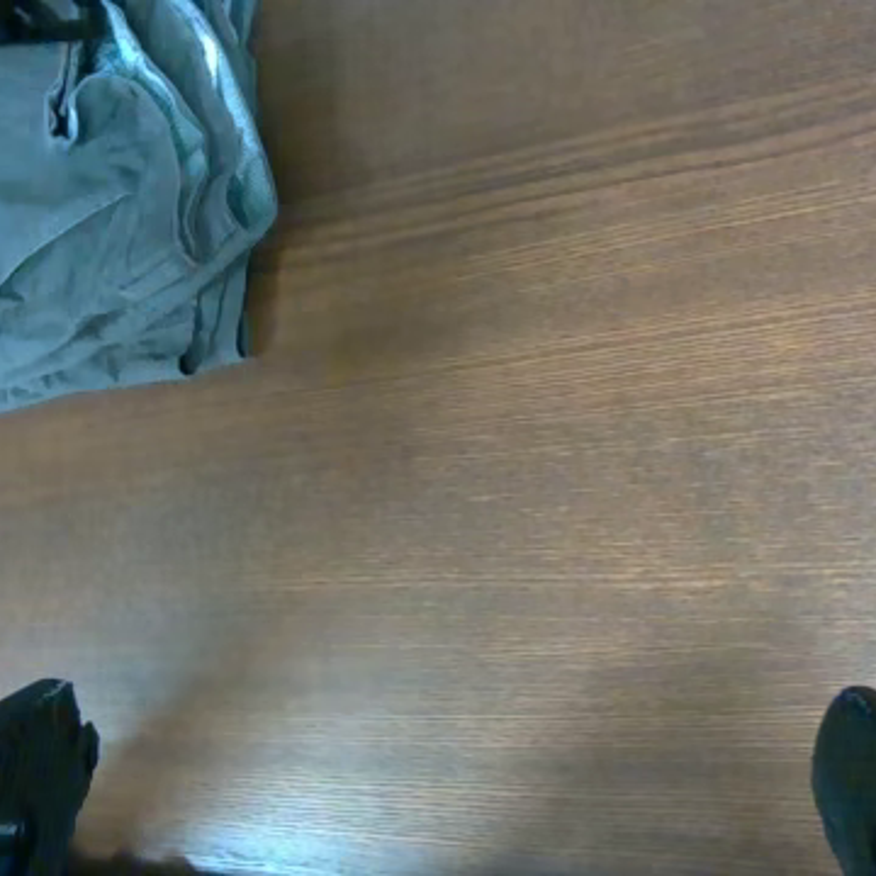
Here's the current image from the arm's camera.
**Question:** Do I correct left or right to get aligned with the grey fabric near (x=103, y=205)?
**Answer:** Looks like left.

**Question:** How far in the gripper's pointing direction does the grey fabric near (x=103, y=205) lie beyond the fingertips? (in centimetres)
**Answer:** Estimated 38.1 centimetres.

